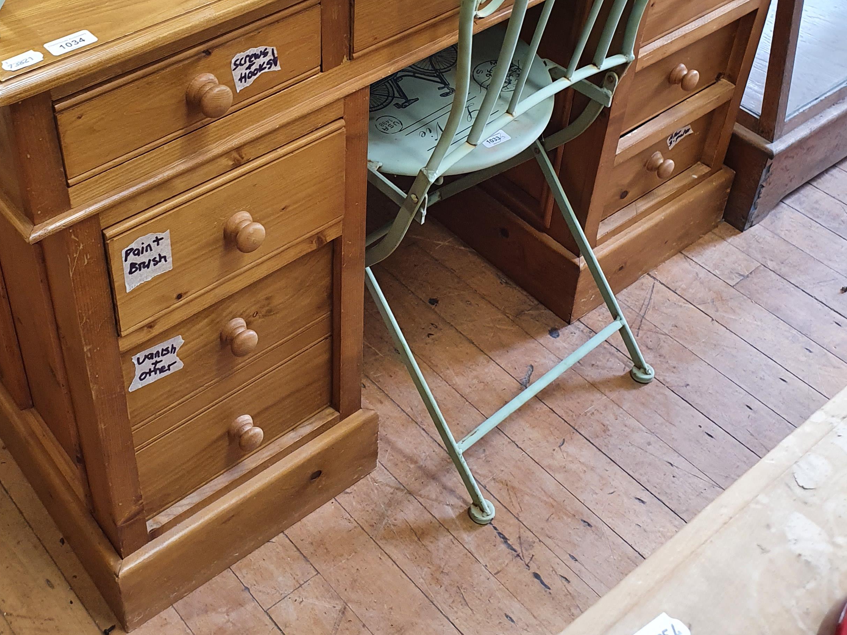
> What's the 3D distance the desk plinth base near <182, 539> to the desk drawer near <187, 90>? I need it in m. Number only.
0.62
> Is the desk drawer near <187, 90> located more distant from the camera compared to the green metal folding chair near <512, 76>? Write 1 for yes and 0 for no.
0
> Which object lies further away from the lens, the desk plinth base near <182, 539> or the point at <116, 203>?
desk plinth base near <182, 539>
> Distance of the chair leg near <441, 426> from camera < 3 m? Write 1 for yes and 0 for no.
1
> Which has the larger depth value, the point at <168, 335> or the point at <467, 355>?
point at <467, 355>
